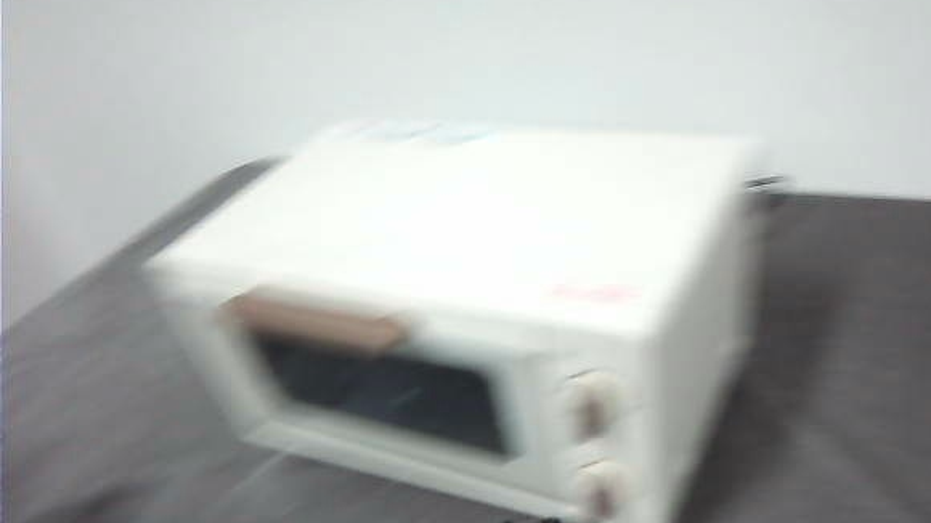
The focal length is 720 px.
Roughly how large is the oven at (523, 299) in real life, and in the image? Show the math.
Real size: about 42.0 cm
Endpoints: (202, 220), (742, 353)
Size in the image = sqrt((742 - 202)^2 + (353 - 220)^2) = 556 px
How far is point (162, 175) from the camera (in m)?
1.203
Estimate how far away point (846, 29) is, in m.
0.672
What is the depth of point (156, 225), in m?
1.014
